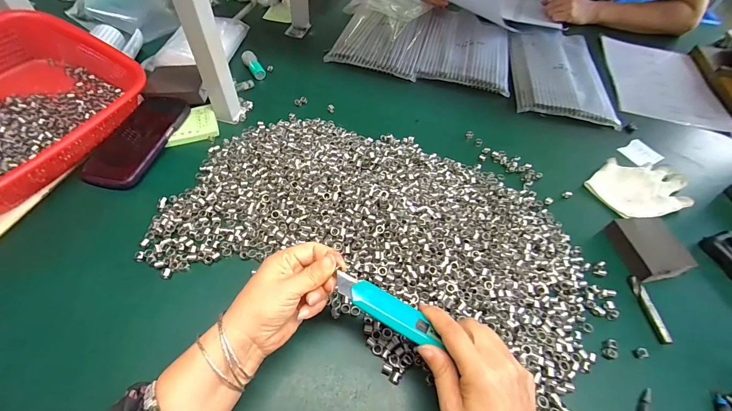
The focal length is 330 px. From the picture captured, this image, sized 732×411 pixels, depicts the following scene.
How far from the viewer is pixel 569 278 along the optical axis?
1.303 ft

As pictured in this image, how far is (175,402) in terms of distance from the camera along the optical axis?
0.24 meters

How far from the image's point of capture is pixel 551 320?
36.4cm

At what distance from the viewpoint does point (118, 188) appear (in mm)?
431

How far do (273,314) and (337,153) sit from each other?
27.2 centimetres

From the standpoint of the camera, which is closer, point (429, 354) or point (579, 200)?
point (429, 354)

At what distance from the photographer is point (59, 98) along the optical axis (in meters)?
0.48

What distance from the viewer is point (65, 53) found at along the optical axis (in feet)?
1.73

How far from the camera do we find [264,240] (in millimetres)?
395

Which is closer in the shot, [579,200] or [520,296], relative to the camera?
[520,296]

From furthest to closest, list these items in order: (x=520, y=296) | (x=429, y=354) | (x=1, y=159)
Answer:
1. (x=1, y=159)
2. (x=520, y=296)
3. (x=429, y=354)

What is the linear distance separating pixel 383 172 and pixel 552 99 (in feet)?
1.27

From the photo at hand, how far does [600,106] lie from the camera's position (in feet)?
2.00

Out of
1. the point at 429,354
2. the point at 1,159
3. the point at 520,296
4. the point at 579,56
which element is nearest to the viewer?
the point at 429,354

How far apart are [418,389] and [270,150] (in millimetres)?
355

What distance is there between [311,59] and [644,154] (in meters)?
0.63

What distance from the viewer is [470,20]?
0.77 m

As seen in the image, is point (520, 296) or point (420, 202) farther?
point (420, 202)

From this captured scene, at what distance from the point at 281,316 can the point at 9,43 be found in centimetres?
58.8

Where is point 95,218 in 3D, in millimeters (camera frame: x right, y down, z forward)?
(-335, 16, 403)

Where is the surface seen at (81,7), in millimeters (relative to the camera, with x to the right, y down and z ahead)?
(-611, -426, 699)

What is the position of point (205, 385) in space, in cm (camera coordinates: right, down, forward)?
(-12.2, 13.7, 24.7)

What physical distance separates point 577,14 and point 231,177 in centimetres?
93.7
